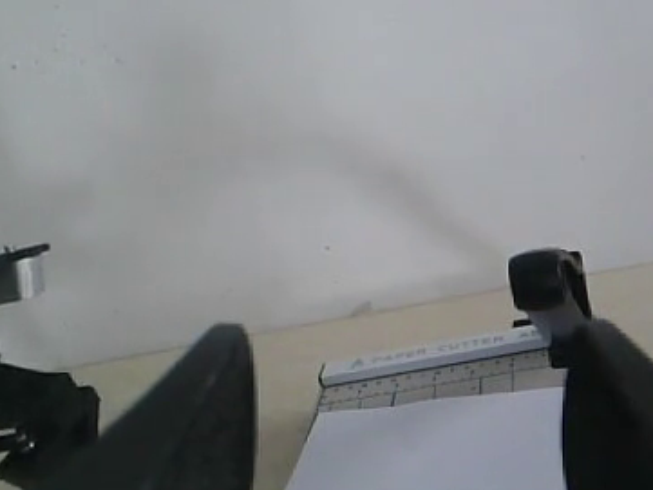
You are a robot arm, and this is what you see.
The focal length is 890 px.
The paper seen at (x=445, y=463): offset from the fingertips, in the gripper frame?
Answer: 0.9 inches to the right, then 10.7 inches down, then 12.1 inches forward.
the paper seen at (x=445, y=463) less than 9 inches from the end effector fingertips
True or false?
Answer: False.
